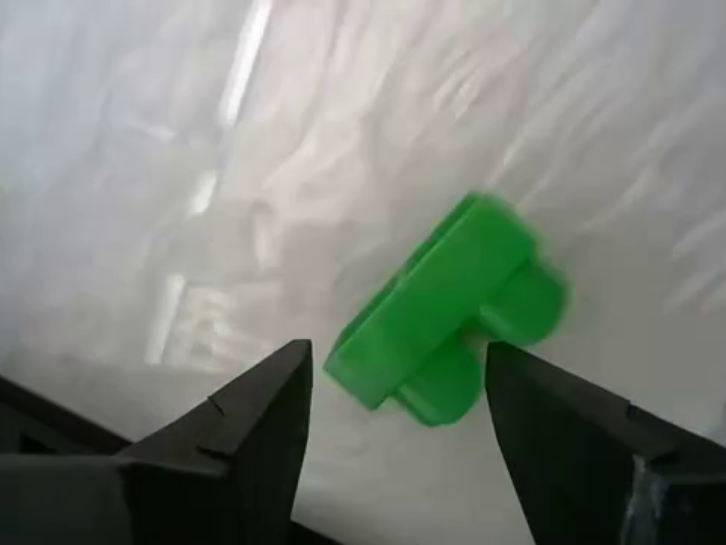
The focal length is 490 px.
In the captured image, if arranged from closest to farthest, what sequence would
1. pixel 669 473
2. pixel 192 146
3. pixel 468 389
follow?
pixel 669 473 < pixel 468 389 < pixel 192 146

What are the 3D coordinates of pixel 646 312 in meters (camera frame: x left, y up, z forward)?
(-0.087, -0.012, 0.155)

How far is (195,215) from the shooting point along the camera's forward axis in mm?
165

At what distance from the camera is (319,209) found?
0.525 ft

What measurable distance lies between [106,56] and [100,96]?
1.3cm

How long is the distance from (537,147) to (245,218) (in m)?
0.095

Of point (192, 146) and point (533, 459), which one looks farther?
point (192, 146)

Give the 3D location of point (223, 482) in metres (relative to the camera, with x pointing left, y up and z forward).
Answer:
(0.016, -0.023, 0.054)

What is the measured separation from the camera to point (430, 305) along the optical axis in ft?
0.435

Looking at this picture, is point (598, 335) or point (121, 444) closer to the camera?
point (598, 335)

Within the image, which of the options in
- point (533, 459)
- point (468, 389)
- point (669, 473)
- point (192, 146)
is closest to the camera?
point (669, 473)

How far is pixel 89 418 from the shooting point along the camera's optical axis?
0.184 meters

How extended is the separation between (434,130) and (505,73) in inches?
1.02

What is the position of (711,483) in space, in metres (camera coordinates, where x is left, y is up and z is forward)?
(-0.033, -0.020, 0.048)

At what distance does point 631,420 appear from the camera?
0.069 meters

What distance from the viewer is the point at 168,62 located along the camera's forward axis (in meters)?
0.157

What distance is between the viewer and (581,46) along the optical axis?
144mm

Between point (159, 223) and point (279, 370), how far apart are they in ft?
0.341

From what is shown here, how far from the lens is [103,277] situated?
173 millimetres

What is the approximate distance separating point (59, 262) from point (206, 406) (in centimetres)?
13.7

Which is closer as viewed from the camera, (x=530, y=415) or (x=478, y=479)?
(x=530, y=415)

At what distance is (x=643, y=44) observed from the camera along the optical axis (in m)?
0.142

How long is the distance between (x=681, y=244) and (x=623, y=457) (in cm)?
11.5
